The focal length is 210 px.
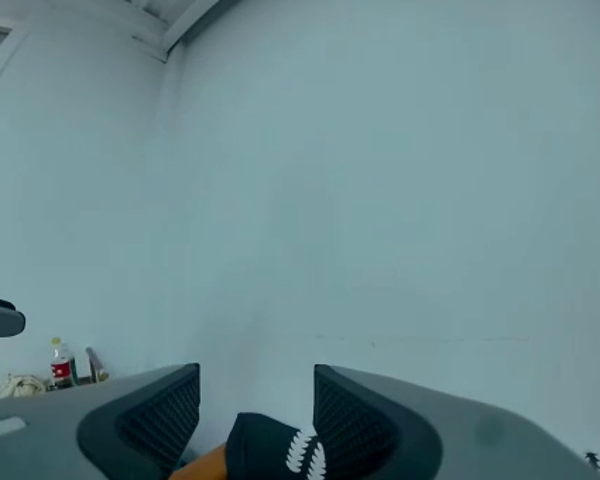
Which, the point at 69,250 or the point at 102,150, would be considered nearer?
the point at 69,250

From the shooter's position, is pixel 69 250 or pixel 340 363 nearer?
pixel 340 363

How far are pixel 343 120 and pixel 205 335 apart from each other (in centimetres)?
80.7

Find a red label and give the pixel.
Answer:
(61, 369)

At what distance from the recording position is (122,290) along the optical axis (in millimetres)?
749

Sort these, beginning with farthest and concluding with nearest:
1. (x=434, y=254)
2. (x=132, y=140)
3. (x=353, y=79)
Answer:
(x=132, y=140), (x=353, y=79), (x=434, y=254)

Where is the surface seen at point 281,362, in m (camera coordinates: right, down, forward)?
(-0.041, 0.330, 0.520)

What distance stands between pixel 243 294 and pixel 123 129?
1.10m

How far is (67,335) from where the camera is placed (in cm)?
48.9

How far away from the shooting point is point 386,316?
432 mm

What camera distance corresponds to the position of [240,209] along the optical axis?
0.66 meters

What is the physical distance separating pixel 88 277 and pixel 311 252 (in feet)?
3.05

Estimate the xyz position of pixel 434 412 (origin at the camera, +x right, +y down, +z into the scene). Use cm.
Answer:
(4.1, 4.8, 4.7)

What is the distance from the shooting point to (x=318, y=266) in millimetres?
519

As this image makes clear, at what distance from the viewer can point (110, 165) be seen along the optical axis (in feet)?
2.53

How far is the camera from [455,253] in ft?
1.28

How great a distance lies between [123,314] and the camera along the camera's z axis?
731 millimetres

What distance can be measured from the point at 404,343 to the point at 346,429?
42.3cm
